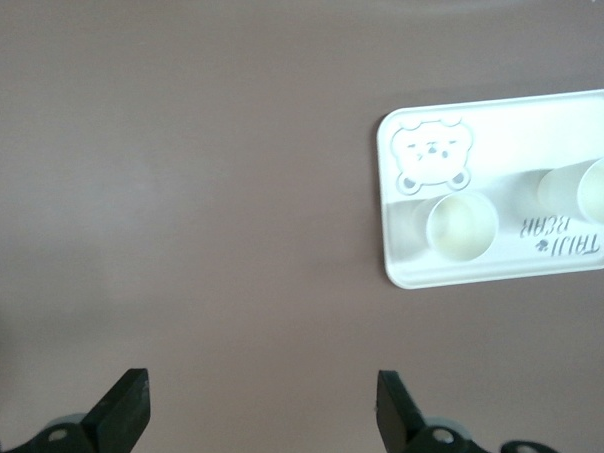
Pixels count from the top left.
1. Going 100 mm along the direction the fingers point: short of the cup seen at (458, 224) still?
yep
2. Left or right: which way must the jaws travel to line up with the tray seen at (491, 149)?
right
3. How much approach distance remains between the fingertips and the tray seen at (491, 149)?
33.0 cm
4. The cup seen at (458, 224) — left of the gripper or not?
nope
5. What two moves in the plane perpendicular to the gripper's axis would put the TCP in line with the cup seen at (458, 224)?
right by 22.7 cm; up by 5.9 cm
